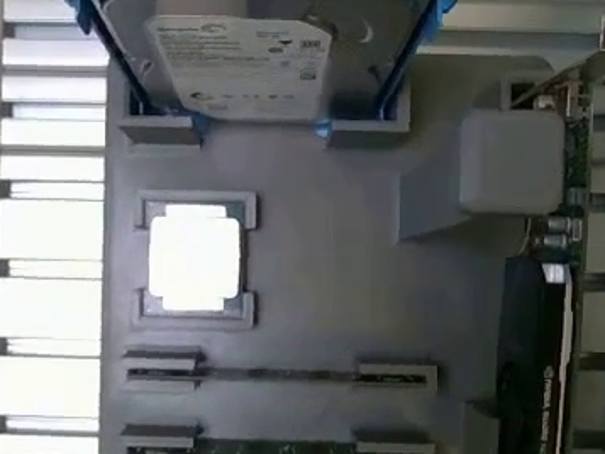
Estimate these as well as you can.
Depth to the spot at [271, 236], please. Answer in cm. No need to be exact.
32

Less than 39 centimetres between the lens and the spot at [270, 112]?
yes

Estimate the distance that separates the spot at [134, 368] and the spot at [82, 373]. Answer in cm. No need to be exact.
4

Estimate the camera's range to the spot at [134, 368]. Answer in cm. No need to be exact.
29

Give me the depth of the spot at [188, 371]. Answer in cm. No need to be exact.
30

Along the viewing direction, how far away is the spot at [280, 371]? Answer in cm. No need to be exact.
32

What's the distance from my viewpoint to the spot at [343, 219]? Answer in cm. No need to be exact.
33

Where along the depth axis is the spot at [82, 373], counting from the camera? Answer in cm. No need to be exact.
32

